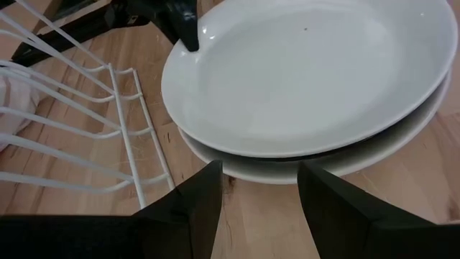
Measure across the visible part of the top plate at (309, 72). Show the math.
True size ≈ 21.4 cm
Edges: (162, 79), (442, 79)
Size in pixels = 442 − 162 = 280 px
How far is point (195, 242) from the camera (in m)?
0.066
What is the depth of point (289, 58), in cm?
22.7
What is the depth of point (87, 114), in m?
0.344
